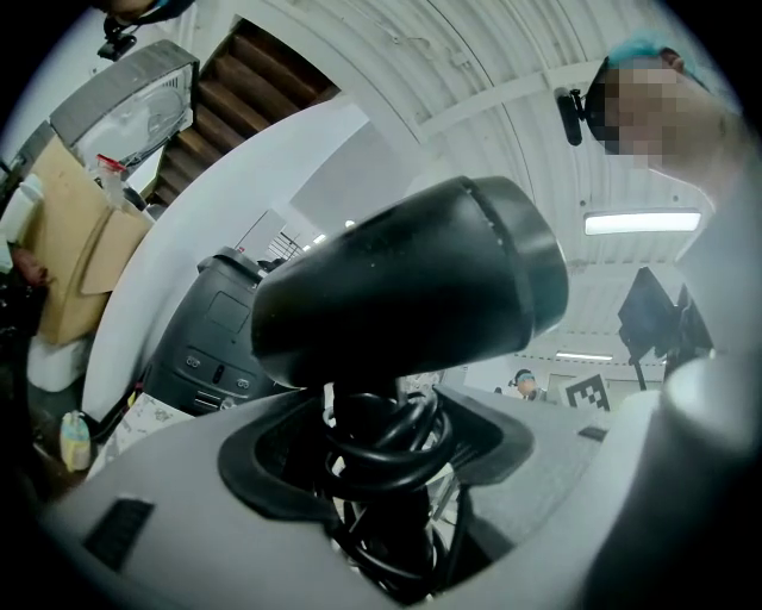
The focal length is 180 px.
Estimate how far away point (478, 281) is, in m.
0.06
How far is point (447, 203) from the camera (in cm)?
6.4
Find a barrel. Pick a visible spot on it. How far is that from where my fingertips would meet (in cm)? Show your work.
Where the fingertips would meet: pixel (392, 384), depth ~ 11.0 cm
Barrel: pixel (405, 280), depth ~ 6.8 cm
Forward = object depth - fingertip depth = 6.8 - 11.0 = -4.2 cm
Right of the fingertips ~ 0.2 cm
Down from the fingertips ~ -6.2 cm
Total distance = sqrt(forward**2 + right**2 + down**2) = sqrt((-4.2)**2 + 0.2**2 + (-6.2)**2) = 7.5 cm
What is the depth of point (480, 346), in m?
0.07
